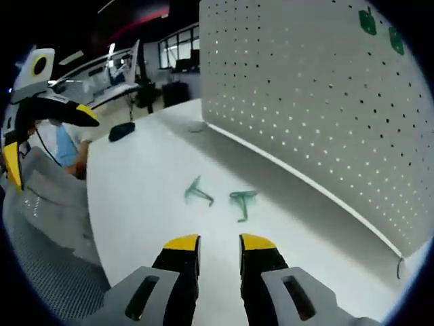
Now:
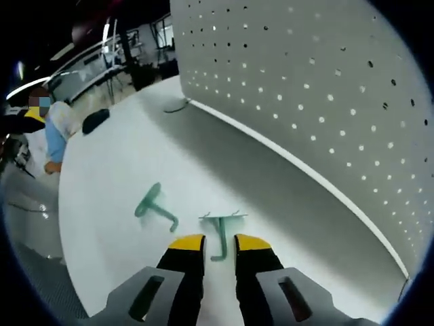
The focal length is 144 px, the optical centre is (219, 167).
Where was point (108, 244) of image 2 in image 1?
[154, 221]
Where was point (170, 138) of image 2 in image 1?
[198, 150]
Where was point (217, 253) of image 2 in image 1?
[241, 217]
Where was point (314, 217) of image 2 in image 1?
[301, 199]
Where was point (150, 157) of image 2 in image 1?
[185, 162]
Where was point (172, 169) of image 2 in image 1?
[205, 170]
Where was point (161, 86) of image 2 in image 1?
[178, 109]
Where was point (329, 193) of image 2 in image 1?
[311, 186]
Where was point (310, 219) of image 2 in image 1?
[298, 199]
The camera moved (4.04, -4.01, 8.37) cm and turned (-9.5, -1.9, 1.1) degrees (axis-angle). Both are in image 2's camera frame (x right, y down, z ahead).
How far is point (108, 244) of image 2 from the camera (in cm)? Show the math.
Same point in image 1: (154, 221)
Lens distortion: too large to triangulate
Estimated depth ≈ 10.9 cm
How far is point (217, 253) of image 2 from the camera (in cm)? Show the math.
Same point in image 1: (241, 217)
Lens distortion: too large to triangulate
Estimated depth ≈ 11.3 cm
